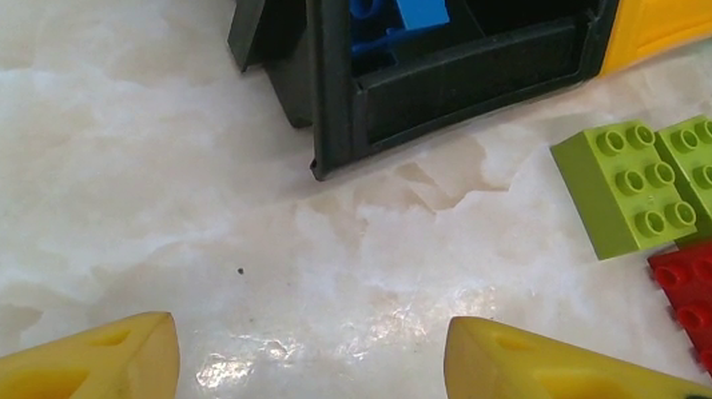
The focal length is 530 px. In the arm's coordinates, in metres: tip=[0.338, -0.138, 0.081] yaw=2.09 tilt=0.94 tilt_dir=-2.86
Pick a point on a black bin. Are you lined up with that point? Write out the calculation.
Black bin: pixel (464, 79)
Where the gripper would land if lowered vertically: (240, 363)
Offset right in the image ≈ 0.058 m
Offset up in the image ≈ 0.081 m
Image right, in the arm's axes = (cos(yaw), sin(yaw)) = (cos(2.09), sin(2.09)) = (-0.496, 0.868)
Image up, in the arm's axes = (-sin(yaw), cos(yaw)) = (-0.868, -0.496)
Move = offset right × image right + offset up × image up = 0.058 × (-0.496, 0.868) + 0.081 × (-0.868, -0.496) = (-0.099, 0.010) m
Target = tip + move = (0.338, -0.138) + (-0.099, 0.010) = (0.239, -0.128) m
Length of the move = √((-0.099)² + 0.010²) = 0.100 m
Lined up (within 0.02 m)? 0.100 ≥ 0.02, so no
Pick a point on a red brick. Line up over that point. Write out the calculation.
Red brick: pixel (704, 292)
Where the gripper would land if lowered vertically: (240, 363)
Offset right in the image ≈ 0.167 m
Offset up in the image ≈ 0.027 m
Image right, in the arm's axes = (cos(yaw), sin(yaw)) = (cos(2.09), sin(2.09)) = (-0.496, 0.868)
Image up, in the arm's axes = (-sin(yaw), cos(yaw)) = (-0.868, -0.496)
Move = offset right × image right + offset up × image up = 0.167 × (-0.496, 0.868) + 0.027 × (-0.868, -0.496) = (-0.106, 0.132) m
Target = tip + move = (0.338, -0.138) + (-0.106, 0.132) = (0.232, -0.006) m
Length of the move = √((-0.106)² + 0.132²) = 0.169 m
Already lined up (within 0.02 m)? 0.169 ≥ 0.02, so no
